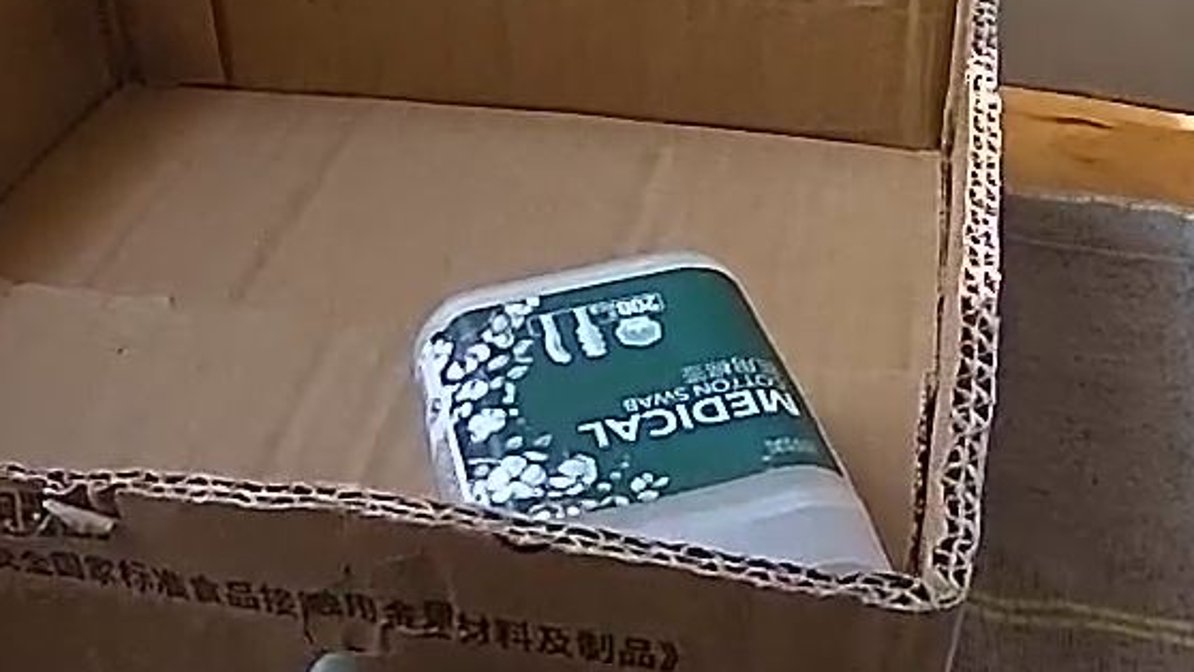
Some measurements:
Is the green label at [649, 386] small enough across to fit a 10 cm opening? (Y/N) Y
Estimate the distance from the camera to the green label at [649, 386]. 26.1 cm
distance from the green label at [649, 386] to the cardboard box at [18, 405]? 15.0 cm
